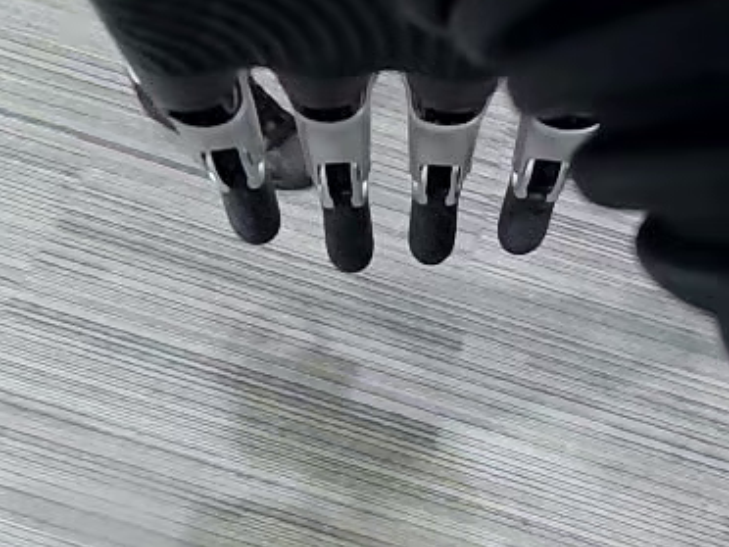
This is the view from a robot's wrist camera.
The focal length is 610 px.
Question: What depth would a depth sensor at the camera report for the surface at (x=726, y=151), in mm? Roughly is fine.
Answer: about 54mm

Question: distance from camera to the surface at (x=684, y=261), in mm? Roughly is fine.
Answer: about 61mm

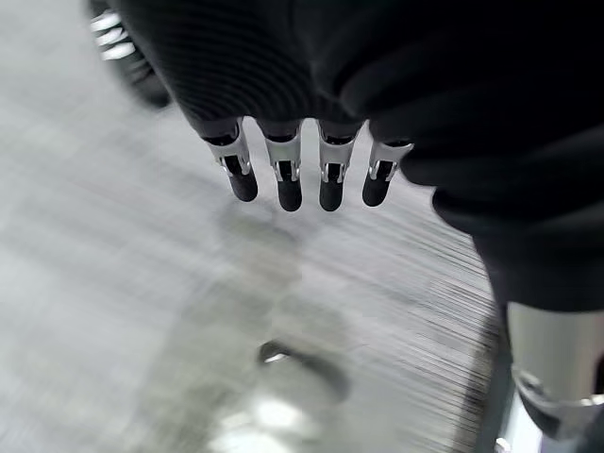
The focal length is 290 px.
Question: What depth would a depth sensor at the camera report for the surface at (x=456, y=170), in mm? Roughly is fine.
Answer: about 61mm

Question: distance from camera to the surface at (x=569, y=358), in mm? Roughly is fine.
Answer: about 66mm

